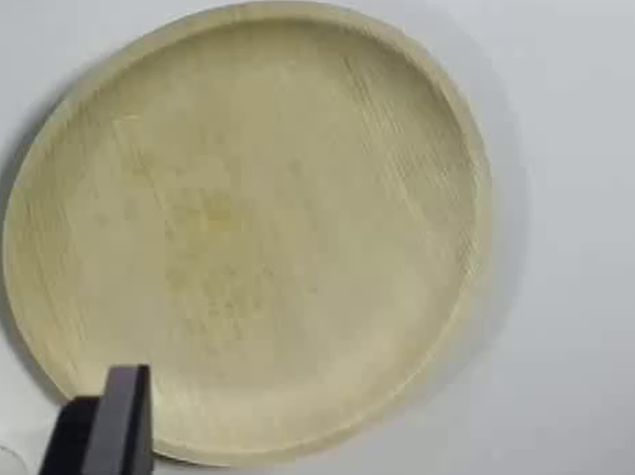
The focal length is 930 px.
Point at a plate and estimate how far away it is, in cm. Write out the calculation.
Position in the image: (252, 230)
Edges: (32, 364), (468, 103)
Size in pixels = sqrt((468 - 32)**2 + (364 - 103)**2) = 508 px
Real size ~ 25.7 cm
Depth = focal length * real size / size in pixels = 930 * 25.7 / 508 = 47.0 cm
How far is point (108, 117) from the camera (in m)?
0.445
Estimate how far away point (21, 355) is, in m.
0.497
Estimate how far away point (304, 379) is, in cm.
52.0
